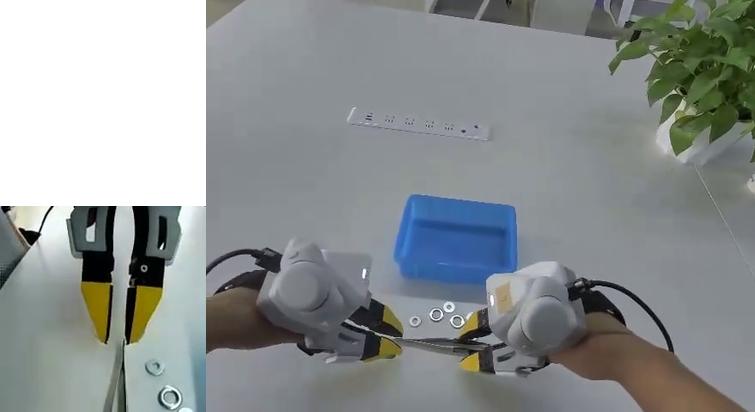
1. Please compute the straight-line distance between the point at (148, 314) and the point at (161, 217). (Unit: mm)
Roughly 75 mm.
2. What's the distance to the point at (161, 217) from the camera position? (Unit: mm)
About 142 mm from the camera.
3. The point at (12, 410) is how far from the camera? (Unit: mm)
I'd say 127 mm.
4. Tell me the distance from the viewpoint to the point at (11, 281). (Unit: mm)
That's 233 mm.
